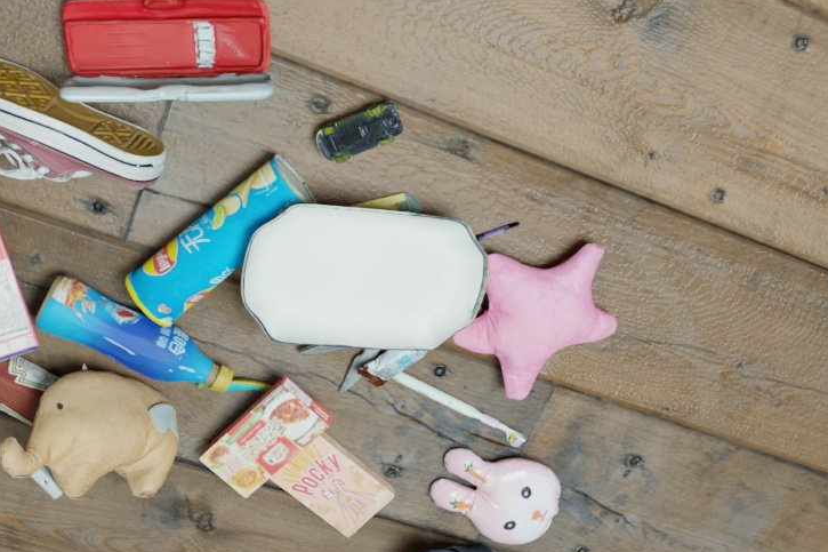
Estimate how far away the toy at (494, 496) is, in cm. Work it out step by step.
Edges: (429, 494), (561, 494)
Actual size: about 16.3 cm
Size in the image = 561 - 429 = 132 px
Focal length: about 1050 px
Depth = focal length * actual size / size in the image = 1050 * 16.3 / 132 = 129.7 cm
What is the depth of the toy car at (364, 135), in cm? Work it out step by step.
Edges: (317, 149), (399, 113)
Actual size: about 9.3 cm
Size in the image = sqrt((399 - 317)^2 + (149 - 113)^2) = 90 px
Depth = focal length * actual size / size in the image = 1050 * 9.3 / 90 = 108.5 cm
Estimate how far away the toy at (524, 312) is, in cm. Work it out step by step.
Edges: (452, 335), (611, 335)
Actual size: about 17.8 cm
Size in the image = 611 - 452 = 159 px
Depth = focal length * actual size / size in the image = 1050 * 17.8 / 159 = 117.5 cm
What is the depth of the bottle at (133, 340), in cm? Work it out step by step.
Edges: (45, 299), (231, 381)
Actual size: about 22.3 cm
Size in the image = sqrt((231 - 45)^2 + (381 - 299)^2) = 203 px
Depth = focal length * actual size / size in the image = 1050 * 22.3 / 203 = 115.3 cm
